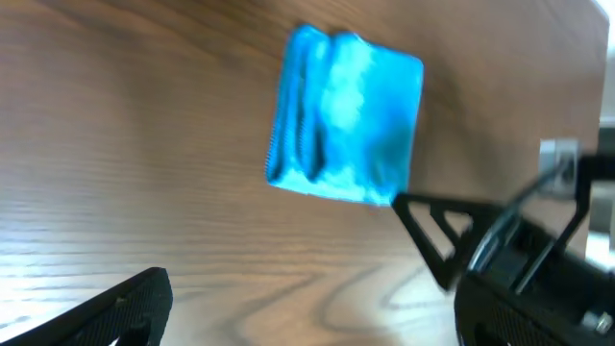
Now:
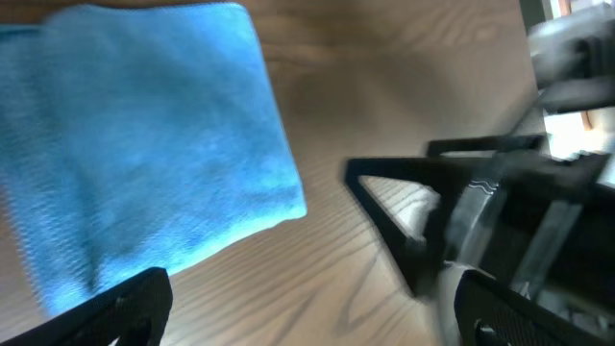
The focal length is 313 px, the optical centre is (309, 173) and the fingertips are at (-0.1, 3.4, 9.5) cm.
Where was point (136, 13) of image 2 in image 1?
[375, 48]
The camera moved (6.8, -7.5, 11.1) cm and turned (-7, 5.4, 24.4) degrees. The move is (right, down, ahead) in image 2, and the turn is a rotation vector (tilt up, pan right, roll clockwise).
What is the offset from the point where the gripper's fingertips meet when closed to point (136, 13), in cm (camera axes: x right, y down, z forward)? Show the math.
Match in image 1: (375, 48)
Lens distortion: small
Corrected for the turn = (375, 48) rotated by (7, -5.4, -24.4) degrees = (280, -8)
Disparity in x = 280 - 136 = 144 px
Pixels from centre = 280 - 309 = -29 px
Depth = (focal length * move right - pixels from centre * move ahead) / disparity = (313 * 6.8 - (-29) * 11.1) / 144 = (2128.4 - (-321.9)) / 144 = 2450.3 / 144 = 17.0 cm
Right of the camera ~ -9.5 cm
Down from the camera ~ -8.8 cm
From the fingertips = (right, down, depth) - fingertips = (-9.5, -8.8, 17.0) - (-0.1, 3.4, 9.5) = (-9.4, -12.2, 7.5) cm
Between the fingers? no
